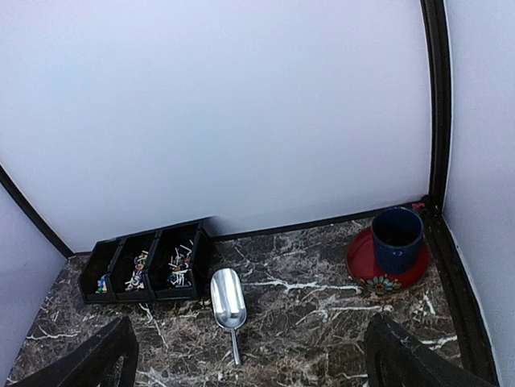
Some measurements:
[request] In a straight line, how far is the metal scoop located at 229,310 from the fingertips?
[reply] 388 millimeters
